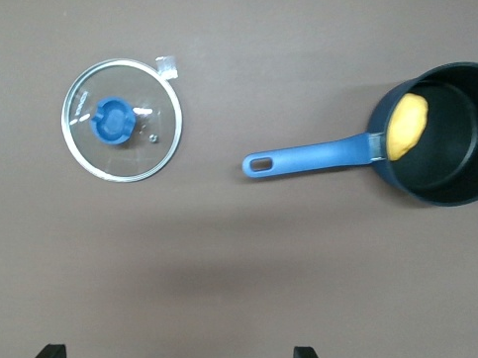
If the goal is to get the pot handle seen at (x=359, y=149) farther from the photo's vertical midline, should I tap its right or left side?
Answer: Left.
In the picture, is moving to the blue knob seen at (x=114, y=120) from the centre a move away from or towards the right edge?
Answer: Away from.
If this photo were rotated 360 degrees, which side would the pot handle seen at (x=359, y=149) be on, right or left?
Answer: Right.
